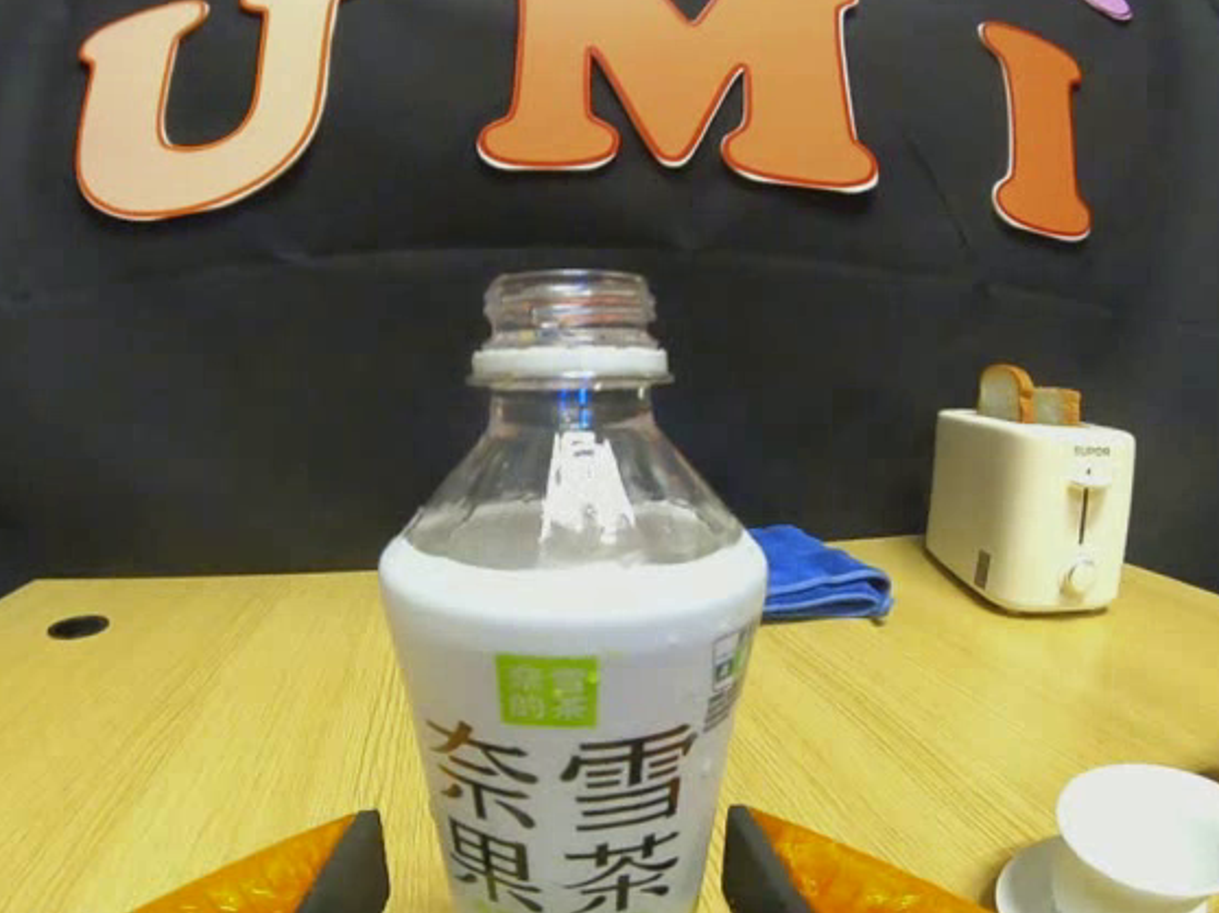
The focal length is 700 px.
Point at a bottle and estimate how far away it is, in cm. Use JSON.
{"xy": [577, 568], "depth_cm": 8.8}
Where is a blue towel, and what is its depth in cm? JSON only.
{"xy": [820, 584], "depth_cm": 52.4}
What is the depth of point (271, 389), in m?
0.590
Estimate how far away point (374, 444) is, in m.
0.618
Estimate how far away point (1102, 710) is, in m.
0.320
